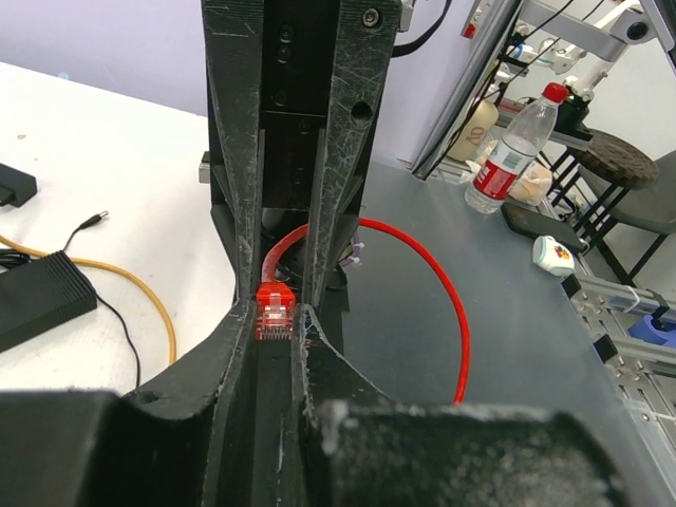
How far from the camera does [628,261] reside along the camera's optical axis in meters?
2.49

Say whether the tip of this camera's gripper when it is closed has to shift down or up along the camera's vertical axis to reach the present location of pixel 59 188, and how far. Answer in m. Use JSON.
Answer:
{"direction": "up", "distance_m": 0.099}

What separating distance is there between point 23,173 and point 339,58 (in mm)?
487

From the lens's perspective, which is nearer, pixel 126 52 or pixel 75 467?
pixel 75 467

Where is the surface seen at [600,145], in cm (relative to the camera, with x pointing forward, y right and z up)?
(180.7, 97.6, 40.4)

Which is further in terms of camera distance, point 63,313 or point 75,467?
point 63,313

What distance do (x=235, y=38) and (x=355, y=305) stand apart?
43.0 centimetres

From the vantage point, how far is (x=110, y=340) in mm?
415

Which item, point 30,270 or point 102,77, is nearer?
point 30,270

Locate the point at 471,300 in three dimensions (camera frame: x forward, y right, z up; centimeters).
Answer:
(65.2, 18.3, -6.5)

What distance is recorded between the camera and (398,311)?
0.58 metres

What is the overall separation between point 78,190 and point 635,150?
2033 mm

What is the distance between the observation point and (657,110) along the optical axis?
248.0 cm

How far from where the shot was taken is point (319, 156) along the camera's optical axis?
17.6 cm

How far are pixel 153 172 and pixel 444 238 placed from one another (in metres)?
0.45

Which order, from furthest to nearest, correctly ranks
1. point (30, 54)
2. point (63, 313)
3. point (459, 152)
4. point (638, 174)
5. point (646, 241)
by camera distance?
point (646, 241) > point (638, 174) > point (459, 152) > point (30, 54) > point (63, 313)

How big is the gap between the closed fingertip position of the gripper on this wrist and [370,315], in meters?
0.42

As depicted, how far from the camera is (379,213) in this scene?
724 millimetres

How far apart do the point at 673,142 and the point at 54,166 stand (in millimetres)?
2737

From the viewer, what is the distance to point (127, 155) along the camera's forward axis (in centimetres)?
61.4

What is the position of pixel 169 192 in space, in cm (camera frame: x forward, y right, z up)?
(59.0, -22.5, 8.1)

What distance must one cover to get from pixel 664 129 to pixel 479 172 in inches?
85.18

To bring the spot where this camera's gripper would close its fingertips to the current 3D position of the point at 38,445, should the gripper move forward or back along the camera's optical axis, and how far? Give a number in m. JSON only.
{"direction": "back", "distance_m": 0.119}

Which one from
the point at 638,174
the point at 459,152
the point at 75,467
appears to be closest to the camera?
the point at 75,467

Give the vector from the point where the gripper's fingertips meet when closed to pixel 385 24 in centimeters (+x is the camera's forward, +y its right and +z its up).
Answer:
(1.6, 3.7, 10.0)

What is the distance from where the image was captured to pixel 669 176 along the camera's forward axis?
2.28 meters

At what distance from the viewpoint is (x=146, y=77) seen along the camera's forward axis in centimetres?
73.7
